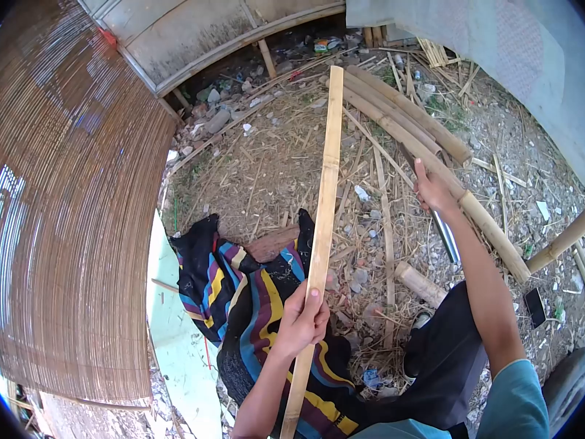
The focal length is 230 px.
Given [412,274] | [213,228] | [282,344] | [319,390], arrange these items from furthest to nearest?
[213,228] > [412,274] > [319,390] > [282,344]

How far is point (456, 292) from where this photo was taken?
1.024 feet

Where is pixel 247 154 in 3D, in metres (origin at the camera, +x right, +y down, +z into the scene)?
(-0.278, -0.401, 1.327)

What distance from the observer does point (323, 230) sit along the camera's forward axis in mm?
330

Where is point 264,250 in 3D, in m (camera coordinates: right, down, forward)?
(-0.122, 0.134, 0.958)

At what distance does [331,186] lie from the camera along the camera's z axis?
1.113ft

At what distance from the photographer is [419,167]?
37.3 cm

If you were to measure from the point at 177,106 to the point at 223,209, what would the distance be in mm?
1518

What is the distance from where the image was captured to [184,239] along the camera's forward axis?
3.543 ft

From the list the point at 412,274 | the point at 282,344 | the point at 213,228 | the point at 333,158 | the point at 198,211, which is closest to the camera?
the point at 282,344

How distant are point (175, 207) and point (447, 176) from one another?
61.33 inches

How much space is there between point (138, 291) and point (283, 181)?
3.515ft

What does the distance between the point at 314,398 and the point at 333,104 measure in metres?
0.583

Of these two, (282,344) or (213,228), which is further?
(213,228)

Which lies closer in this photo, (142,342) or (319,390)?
(319,390)

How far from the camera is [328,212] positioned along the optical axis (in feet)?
1.094

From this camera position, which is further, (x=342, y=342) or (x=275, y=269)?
(x=275, y=269)

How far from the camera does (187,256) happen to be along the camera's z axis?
1.060m

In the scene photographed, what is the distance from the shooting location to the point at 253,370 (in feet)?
1.103

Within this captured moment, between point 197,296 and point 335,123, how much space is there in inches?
39.74

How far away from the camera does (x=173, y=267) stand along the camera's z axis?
3.832 feet

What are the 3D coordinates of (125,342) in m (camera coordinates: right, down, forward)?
(-0.922, 0.700, 0.848)

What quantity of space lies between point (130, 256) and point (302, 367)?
1.188 metres
